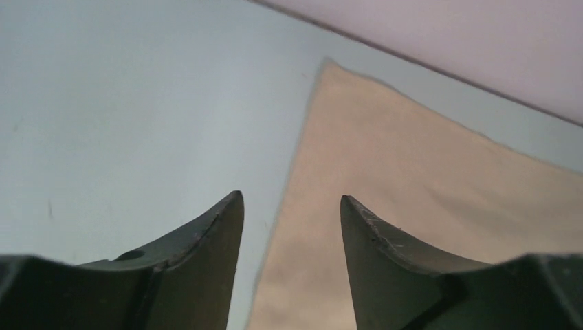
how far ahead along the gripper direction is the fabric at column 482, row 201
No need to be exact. 10 centimeters
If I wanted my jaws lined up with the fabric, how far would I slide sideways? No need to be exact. 22 centimeters to the right
